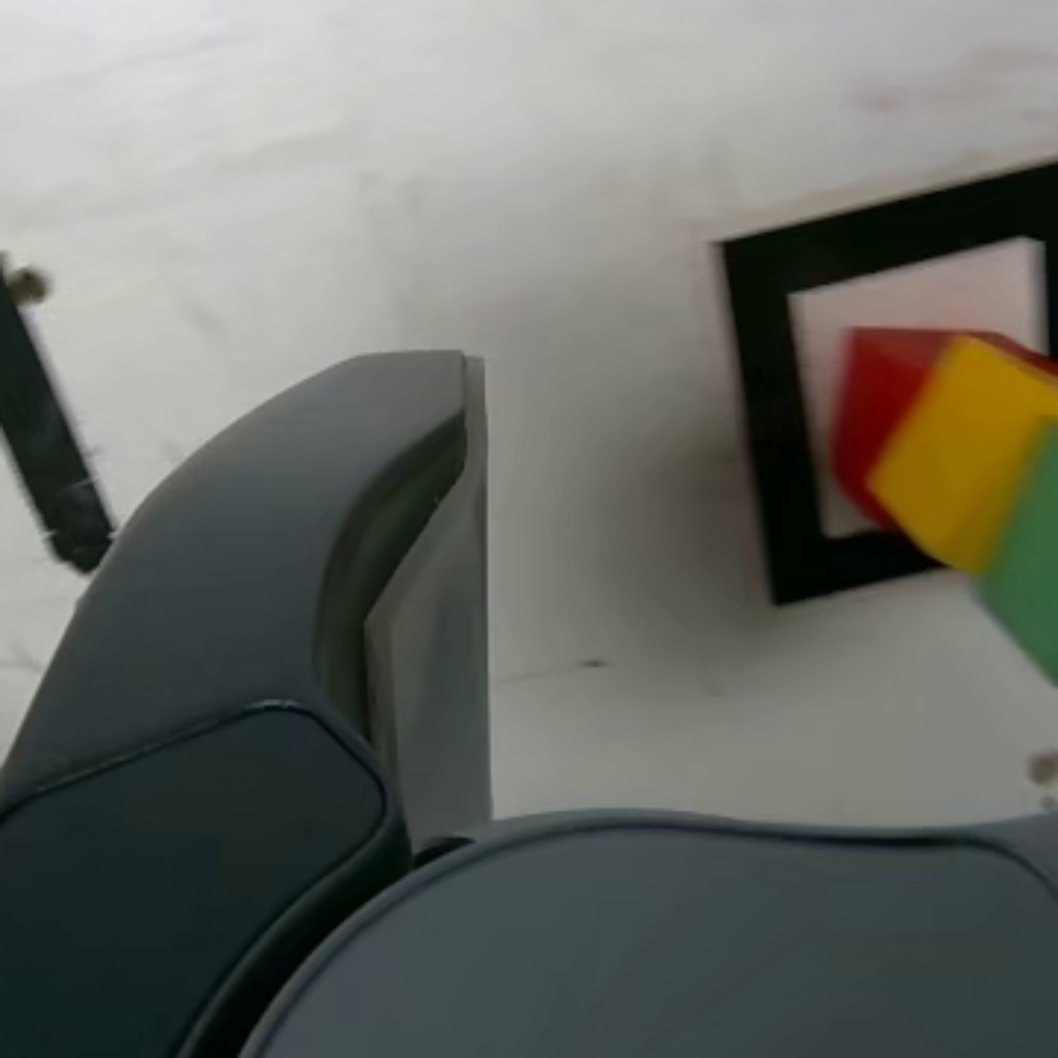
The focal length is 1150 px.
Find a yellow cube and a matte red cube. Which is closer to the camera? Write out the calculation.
Yellow cube: at (959, 456), depth: about 24.6 cm
Matte red cube: at (886, 360), depth: about 27.7 cm
Depths: 24.6 < 27.7
Answer: yellow cube
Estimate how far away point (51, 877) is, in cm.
6.7
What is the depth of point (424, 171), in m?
0.28
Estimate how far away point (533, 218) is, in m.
0.28
